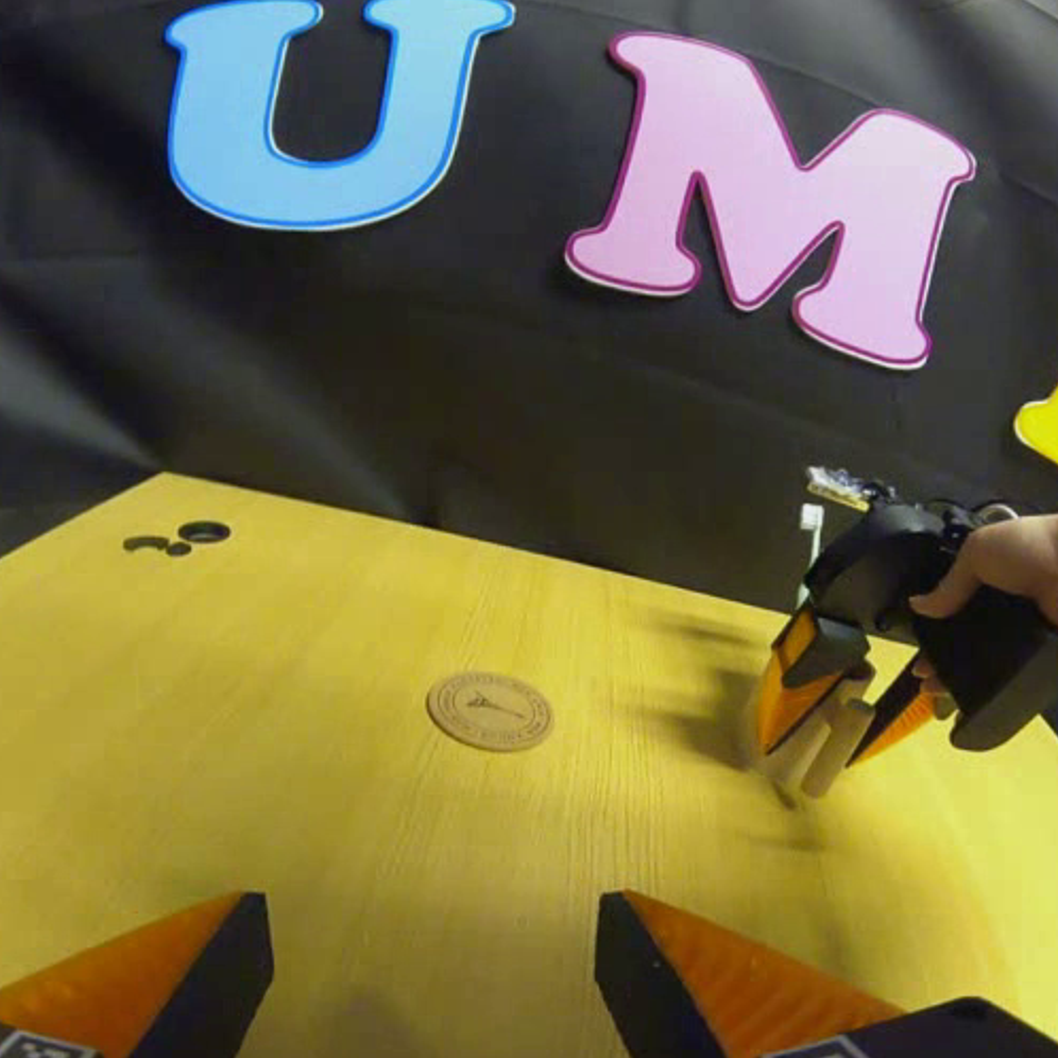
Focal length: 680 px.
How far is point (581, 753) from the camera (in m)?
0.439
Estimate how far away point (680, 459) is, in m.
0.622
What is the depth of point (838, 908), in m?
0.319
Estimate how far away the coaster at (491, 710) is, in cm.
47.8
